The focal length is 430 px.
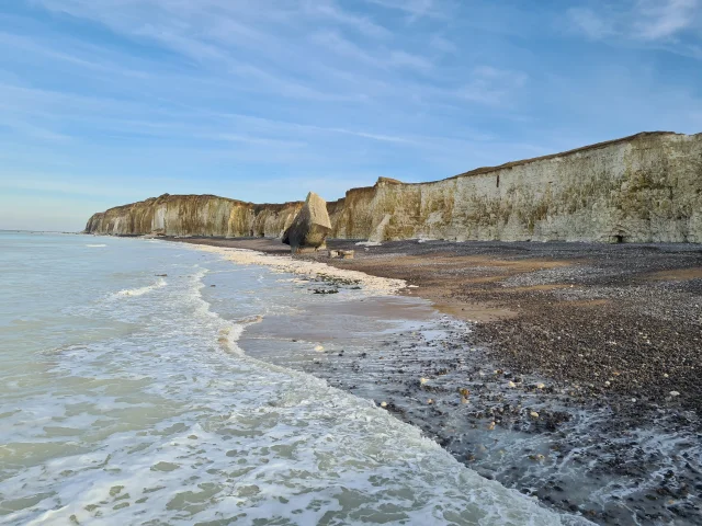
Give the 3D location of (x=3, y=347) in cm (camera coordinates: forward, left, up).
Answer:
(689, 562, -138)

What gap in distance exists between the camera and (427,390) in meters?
5.08

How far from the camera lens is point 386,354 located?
21.9 feet

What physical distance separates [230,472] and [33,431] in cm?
218

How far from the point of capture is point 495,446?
3.76 m

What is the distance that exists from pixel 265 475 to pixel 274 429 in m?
0.79

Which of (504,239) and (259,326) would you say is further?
(504,239)

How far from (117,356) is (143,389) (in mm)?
1761

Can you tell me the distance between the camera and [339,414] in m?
4.46

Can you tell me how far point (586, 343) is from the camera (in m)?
6.70

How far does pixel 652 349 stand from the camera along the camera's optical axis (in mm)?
6168

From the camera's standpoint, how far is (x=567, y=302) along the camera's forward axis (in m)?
10.3

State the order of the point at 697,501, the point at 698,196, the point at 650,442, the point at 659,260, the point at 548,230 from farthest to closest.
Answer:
the point at 548,230 → the point at 698,196 → the point at 659,260 → the point at 650,442 → the point at 697,501

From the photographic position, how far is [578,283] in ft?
43.4

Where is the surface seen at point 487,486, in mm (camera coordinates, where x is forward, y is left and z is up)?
(3188, -1022, -1670)

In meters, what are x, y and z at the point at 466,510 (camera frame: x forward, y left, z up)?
(2.91, -0.79, -1.69)

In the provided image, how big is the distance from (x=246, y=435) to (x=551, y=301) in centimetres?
894

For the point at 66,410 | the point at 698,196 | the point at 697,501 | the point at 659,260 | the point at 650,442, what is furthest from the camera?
the point at 698,196

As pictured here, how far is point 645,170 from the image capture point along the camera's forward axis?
995 inches

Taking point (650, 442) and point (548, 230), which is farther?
point (548, 230)

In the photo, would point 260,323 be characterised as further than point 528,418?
Yes

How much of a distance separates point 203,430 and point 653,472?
12.6ft

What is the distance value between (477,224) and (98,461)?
39525 millimetres
